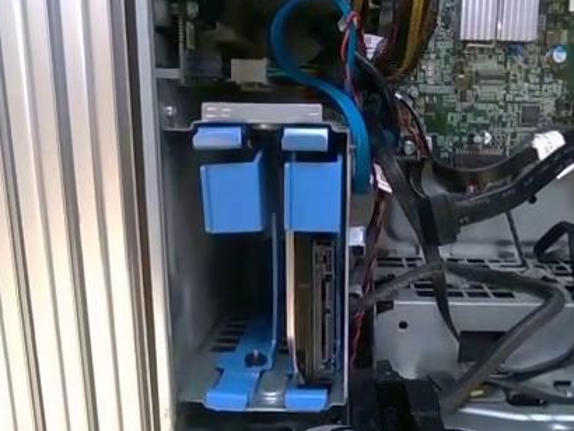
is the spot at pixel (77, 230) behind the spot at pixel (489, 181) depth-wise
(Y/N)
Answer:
Y
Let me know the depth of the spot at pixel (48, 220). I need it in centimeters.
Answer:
39.4 cm
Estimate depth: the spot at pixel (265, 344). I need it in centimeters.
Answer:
27.1 cm
